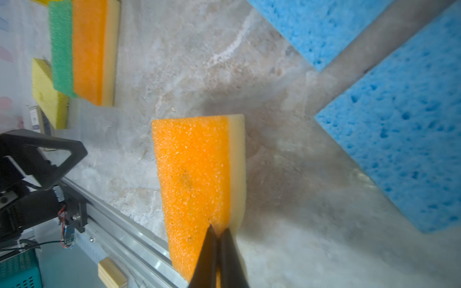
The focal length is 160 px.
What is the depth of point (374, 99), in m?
0.082
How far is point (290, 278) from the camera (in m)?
0.128
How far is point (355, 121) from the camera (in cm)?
8.7
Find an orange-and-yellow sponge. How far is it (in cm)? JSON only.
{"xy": [199, 146], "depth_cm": 9.3}
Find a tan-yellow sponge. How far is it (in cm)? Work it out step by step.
Position in the image: (51, 100)
Opposite edges: (31, 65), (66, 123)
Size in pixels = sqrt((66 - 31)^2 + (123 - 65)^2) = 68 px
True size ≈ 13.4 cm
Depth = focal length * true size / size in pixels = 160 * 13.4 / 68 = 31.5 cm
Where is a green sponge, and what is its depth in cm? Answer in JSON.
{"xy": [58, 18], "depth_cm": 22.4}
